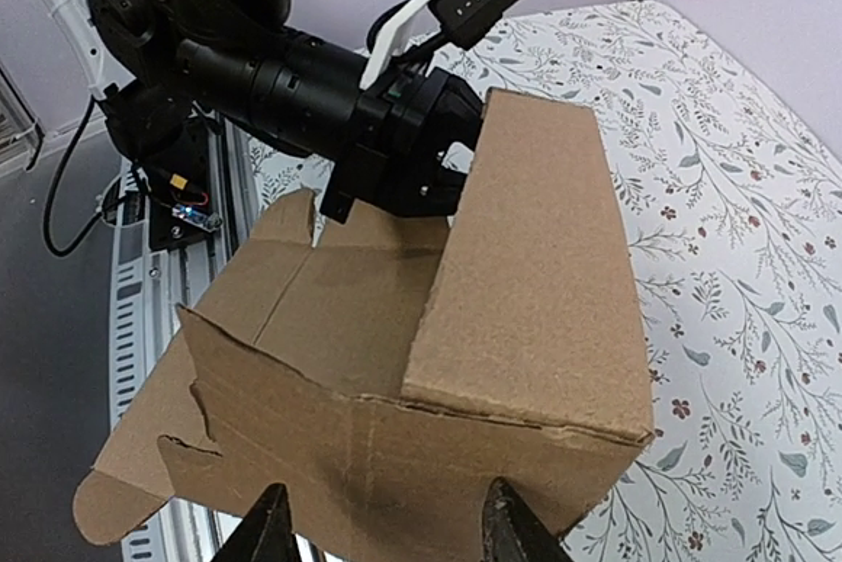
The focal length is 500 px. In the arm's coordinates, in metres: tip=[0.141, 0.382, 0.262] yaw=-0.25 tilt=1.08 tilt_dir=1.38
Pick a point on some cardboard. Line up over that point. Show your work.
Cardboard: pixel (527, 341)
Going straight down, the gripper lands at: (394, 513)
Offset right in the picture ≈ 0.031 m
Offset up in the picture ≈ 0.029 m
Picture right, in the arm's axes = (cos(yaw), sin(yaw)) = (cos(-0.25), sin(-0.25)) = (0.969, -0.247)
Picture up, in the arm's axes = (-sin(yaw), cos(yaw)) = (0.247, 0.969)
Move = offset right × picture right + offset up × picture up = 0.031 × (0.969, -0.247) + 0.029 × (0.247, 0.969) = (0.037, 0.020) m
Target = tip + move = (0.141, 0.382) + (0.037, 0.020) = (0.178, 0.402) m
Distance to move = √(0.037² + 0.020²) = 0.042 m
Lined up to begin with (within 0.02 m)? 0.042 ≥ 0.02, so no
